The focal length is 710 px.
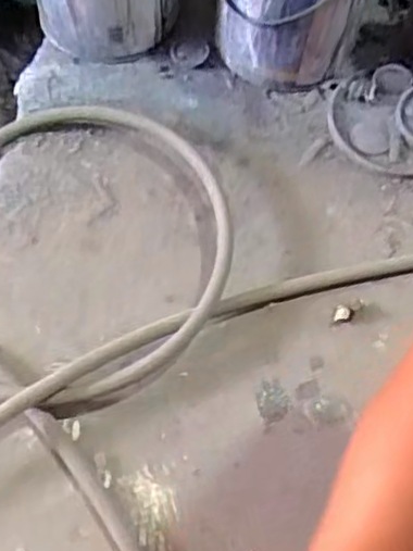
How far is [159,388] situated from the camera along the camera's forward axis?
643mm

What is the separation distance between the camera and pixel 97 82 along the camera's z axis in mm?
830

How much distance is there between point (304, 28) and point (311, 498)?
0.462 m

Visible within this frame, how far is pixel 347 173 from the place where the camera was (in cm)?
76.8

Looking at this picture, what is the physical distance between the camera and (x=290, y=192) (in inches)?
29.55

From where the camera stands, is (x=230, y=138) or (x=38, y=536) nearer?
(x=38, y=536)

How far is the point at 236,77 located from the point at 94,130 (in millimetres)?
178

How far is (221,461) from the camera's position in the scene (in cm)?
61.9

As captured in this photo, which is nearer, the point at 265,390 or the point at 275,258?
the point at 265,390

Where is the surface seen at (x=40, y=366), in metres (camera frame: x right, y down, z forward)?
(-0.148, 0.082, 0.641)

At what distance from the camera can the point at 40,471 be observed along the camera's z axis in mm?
609

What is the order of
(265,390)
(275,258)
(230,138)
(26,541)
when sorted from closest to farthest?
(26,541) → (265,390) → (275,258) → (230,138)

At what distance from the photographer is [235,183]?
2.454 feet

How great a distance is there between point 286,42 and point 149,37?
16.6 cm

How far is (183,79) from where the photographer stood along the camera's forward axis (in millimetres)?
824

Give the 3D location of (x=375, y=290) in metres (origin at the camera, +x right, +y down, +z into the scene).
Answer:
(0.166, 0.015, 0.700)

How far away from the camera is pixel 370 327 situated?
683 mm

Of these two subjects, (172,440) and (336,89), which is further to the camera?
(336,89)

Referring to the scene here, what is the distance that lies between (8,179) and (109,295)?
179 mm

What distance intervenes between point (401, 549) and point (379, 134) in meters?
0.505

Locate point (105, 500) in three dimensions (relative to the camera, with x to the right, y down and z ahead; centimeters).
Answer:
(-8.4, 18.8, 59.7)

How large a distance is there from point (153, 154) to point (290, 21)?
19.6 cm

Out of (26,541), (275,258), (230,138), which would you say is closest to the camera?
(26,541)
